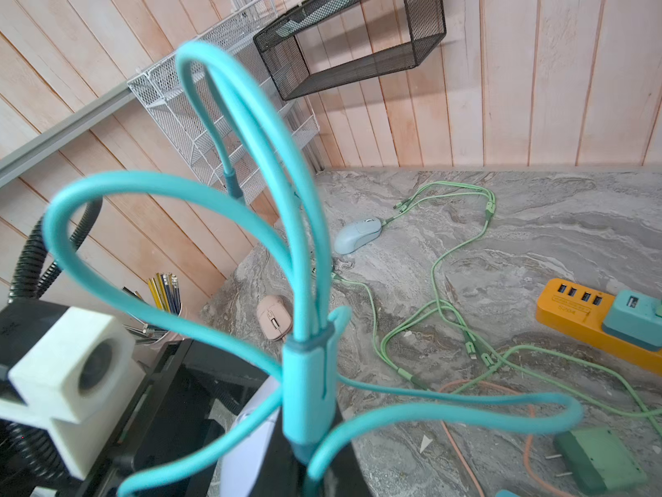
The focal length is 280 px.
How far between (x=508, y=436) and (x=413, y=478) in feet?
0.363

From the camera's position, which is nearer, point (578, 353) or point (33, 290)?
point (33, 290)

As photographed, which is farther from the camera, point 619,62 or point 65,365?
point 619,62

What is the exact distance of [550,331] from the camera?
14.40 inches

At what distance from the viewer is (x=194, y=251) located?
2.259ft

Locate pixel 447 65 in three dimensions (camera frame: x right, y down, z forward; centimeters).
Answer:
(22.1, -32.8, 54.6)

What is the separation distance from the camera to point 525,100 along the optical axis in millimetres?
519

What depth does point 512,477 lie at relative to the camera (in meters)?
0.296

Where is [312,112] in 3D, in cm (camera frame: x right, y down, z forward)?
(-5.7, -35.9, 77.7)

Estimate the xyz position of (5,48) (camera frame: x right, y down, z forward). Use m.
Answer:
(-0.527, -0.302, 0.403)

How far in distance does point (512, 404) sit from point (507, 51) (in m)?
0.506

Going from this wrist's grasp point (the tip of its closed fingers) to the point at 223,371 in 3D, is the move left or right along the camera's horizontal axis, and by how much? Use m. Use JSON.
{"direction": "left", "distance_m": 0.061}

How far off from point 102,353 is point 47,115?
0.599 metres

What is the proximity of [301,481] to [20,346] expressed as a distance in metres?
0.112

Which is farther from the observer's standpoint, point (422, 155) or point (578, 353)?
point (422, 155)

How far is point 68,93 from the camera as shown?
46.7 centimetres

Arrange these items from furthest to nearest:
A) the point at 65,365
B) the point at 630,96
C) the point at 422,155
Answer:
the point at 422,155 → the point at 630,96 → the point at 65,365

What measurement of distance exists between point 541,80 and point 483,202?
200 millimetres

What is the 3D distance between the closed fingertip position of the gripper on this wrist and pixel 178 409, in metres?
0.108

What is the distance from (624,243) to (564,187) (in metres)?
0.128

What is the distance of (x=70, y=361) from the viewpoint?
92mm

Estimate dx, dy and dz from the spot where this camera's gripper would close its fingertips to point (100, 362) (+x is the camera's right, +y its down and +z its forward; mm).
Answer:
(-84, -8, 8)

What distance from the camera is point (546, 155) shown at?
1.833 ft

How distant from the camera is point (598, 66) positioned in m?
0.442

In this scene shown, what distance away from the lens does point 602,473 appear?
0.857 ft

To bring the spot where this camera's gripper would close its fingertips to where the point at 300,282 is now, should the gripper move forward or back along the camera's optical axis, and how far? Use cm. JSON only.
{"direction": "back", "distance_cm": 3.4}

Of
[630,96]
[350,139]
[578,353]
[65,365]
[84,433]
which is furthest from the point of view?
[350,139]
